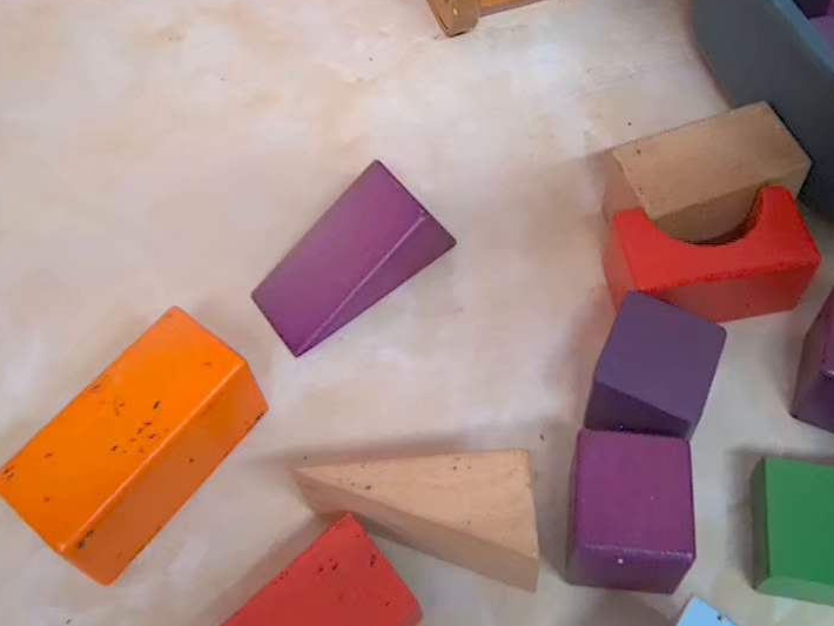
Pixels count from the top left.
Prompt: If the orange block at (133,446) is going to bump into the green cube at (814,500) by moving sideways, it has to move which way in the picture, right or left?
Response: right

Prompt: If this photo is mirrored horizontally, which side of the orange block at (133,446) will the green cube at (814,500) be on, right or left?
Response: left

